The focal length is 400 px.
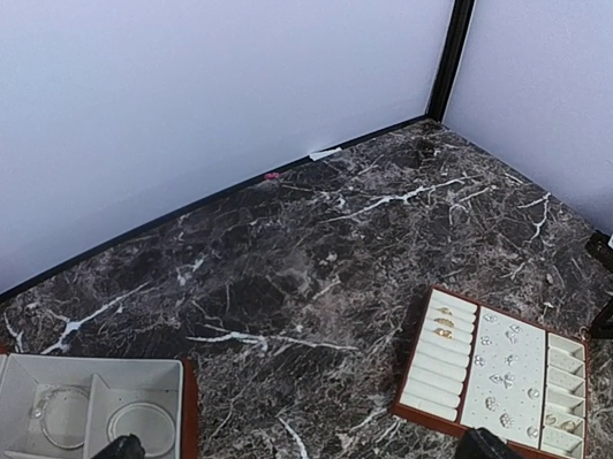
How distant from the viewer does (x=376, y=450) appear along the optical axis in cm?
30.6

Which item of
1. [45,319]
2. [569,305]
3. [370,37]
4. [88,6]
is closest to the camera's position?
[88,6]

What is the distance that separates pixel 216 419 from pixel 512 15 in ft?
2.678

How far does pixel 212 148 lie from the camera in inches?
20.48

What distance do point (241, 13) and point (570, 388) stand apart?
567 mm

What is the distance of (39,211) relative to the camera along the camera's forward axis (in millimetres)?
386

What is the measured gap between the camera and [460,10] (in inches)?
26.78

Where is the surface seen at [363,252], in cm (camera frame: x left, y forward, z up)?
(-7.0, 48.3, -2.8)

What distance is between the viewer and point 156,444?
28.3 centimetres

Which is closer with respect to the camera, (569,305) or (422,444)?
(422,444)

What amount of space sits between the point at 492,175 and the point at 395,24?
0.315 meters

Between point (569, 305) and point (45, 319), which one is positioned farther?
point (569, 305)

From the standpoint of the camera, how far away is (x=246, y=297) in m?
0.417

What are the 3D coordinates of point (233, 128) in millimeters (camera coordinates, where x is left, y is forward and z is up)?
(99, 525, 139)

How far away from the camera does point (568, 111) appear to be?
61.6cm

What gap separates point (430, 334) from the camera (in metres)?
0.378

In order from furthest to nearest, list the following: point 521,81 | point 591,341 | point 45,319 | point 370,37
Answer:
1. point 521,81
2. point 370,37
3. point 591,341
4. point 45,319

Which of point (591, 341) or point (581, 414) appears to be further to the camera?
point (591, 341)

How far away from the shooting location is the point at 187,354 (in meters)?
0.359

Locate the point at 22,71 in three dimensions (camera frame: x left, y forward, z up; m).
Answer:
(0.272, 0.293, 0.157)

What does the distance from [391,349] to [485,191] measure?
0.365m

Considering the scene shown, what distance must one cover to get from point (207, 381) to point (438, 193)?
1.432 ft

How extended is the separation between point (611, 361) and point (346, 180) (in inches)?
18.09
